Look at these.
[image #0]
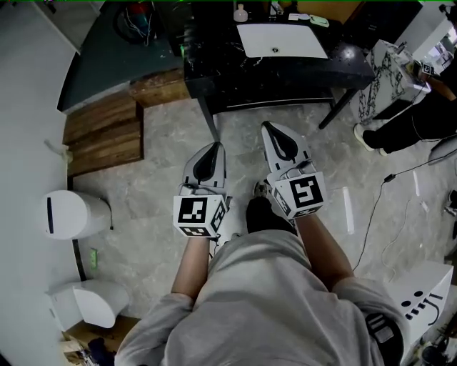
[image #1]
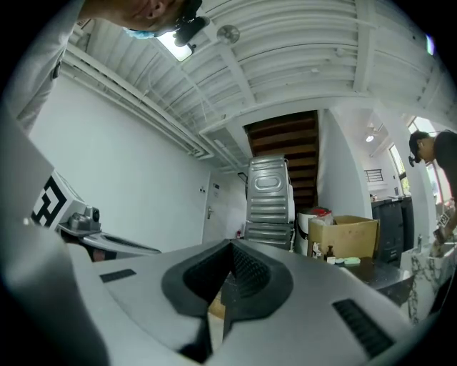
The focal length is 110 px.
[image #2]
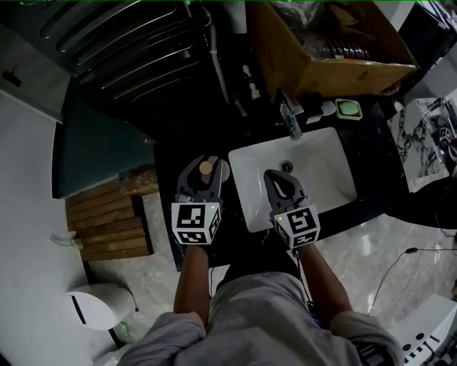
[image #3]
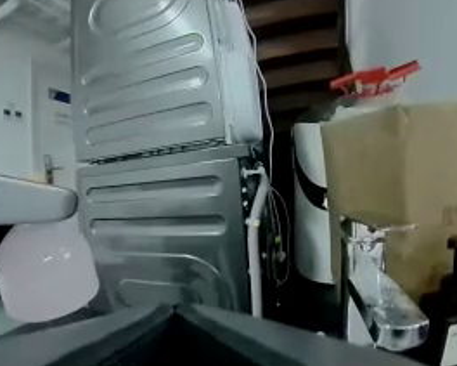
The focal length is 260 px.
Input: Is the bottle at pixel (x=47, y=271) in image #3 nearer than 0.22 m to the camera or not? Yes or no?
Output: Yes
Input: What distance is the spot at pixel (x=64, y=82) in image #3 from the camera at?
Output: 2.23 m
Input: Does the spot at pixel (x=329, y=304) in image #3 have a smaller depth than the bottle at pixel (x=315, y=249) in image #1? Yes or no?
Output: No
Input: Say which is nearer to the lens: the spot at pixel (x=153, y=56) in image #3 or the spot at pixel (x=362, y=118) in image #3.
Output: The spot at pixel (x=362, y=118) in image #3
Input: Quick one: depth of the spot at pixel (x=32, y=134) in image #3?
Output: 1.87 m
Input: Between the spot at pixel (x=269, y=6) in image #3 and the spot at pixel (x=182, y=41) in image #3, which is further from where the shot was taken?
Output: The spot at pixel (x=269, y=6) in image #3
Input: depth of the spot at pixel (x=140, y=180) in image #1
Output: 1.52 m
